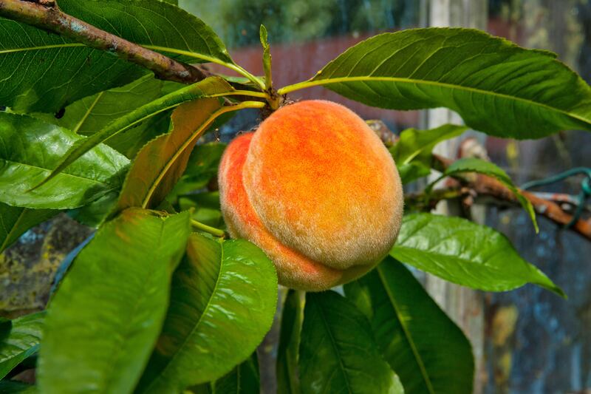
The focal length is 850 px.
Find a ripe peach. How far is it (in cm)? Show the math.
Location: (313, 194)
Opposite edges: (258, 127), (372, 266)
Apparent size = sqrt((372 - 258)^2 + (266 - 127)^2) = 180 px
Physical size ≈ 7.0 cm
Distance from the camera = focal length * physical size / apparent size = 850 * 7.0 / 180 = 33.1 cm
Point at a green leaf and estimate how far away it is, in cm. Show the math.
Location: (139, 117)
Opposite edges: (41, 183), (219, 78)
Apparent size = sqrt((219 - 41)^2 + (183 - 78)^2) = 207 px
Physical size ≈ 7.3 cm
Distance from the camera = focal length * physical size / apparent size = 850 * 7.3 / 207 = 30.0 cm
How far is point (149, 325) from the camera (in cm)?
23.8
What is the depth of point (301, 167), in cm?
32.5
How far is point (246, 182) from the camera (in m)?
0.342
